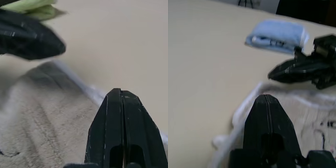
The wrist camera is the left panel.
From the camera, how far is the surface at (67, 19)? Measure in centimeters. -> 41.8 cm
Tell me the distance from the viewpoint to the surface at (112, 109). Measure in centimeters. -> 9.9 cm
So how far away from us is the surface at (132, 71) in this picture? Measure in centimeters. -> 26.1 cm
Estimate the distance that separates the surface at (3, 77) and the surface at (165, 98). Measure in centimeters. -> 21.2 cm
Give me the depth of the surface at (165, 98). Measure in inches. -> 8.5 in
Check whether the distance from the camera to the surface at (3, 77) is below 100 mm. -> No
